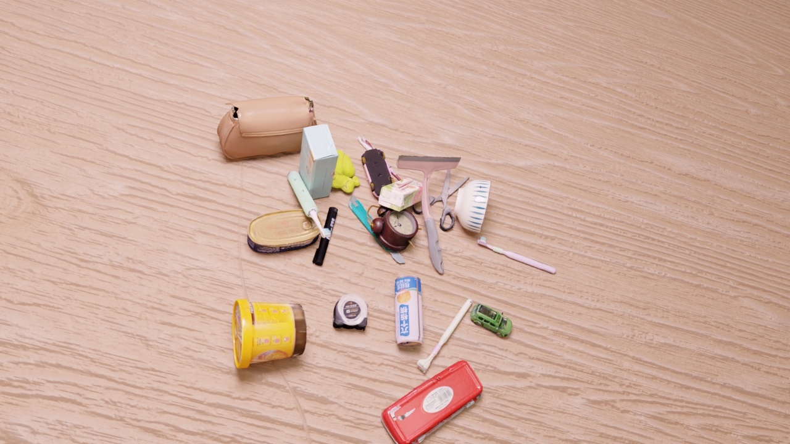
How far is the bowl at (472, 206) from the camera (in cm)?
123.3
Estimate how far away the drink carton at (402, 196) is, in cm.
119.8
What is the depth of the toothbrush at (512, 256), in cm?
125.8
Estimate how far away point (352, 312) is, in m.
1.079
